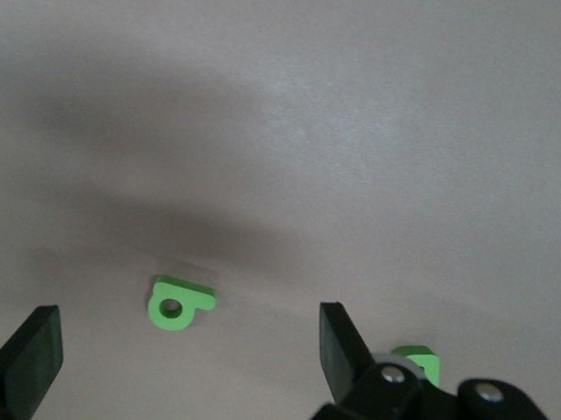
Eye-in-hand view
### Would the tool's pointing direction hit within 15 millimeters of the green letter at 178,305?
Nope

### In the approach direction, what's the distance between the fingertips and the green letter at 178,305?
Roughly 6.1 centimeters ahead of the tips.

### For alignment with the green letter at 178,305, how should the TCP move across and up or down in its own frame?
Move 1.0 centimeters to the left and 2.7 centimeters down.

